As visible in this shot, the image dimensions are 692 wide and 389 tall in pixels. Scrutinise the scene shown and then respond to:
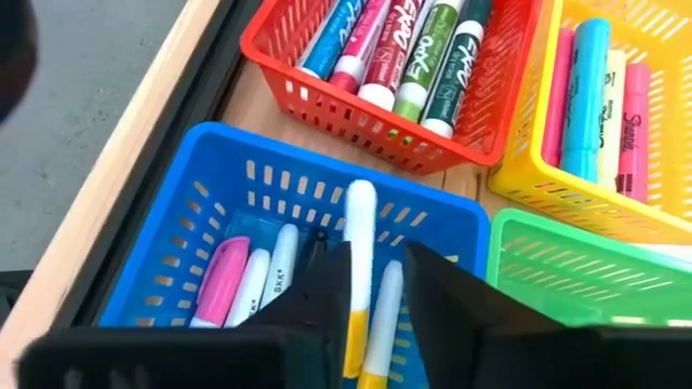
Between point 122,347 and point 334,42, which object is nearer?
point 122,347

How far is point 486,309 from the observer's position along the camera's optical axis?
0.210ft

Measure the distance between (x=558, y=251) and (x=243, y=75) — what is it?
17.6 cm

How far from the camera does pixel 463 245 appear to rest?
0.436 feet

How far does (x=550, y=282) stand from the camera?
17.4 centimetres

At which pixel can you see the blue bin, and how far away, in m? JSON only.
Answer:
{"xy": [217, 205], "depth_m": 0.149}

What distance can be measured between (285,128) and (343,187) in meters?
0.070

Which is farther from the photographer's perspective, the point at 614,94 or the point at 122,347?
the point at 614,94

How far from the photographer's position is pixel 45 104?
984 millimetres

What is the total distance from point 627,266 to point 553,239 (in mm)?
39

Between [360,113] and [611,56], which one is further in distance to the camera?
[611,56]

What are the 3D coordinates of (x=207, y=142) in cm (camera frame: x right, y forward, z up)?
(-5.0, 12.3, 2.0)

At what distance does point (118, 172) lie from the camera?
163 millimetres

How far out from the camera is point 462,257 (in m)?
0.132

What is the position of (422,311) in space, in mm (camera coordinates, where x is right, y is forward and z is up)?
(18, 86, -28)

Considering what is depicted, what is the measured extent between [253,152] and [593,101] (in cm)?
18.2

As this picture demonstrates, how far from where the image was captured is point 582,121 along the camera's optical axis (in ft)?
0.606

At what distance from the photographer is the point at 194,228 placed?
0.133 m
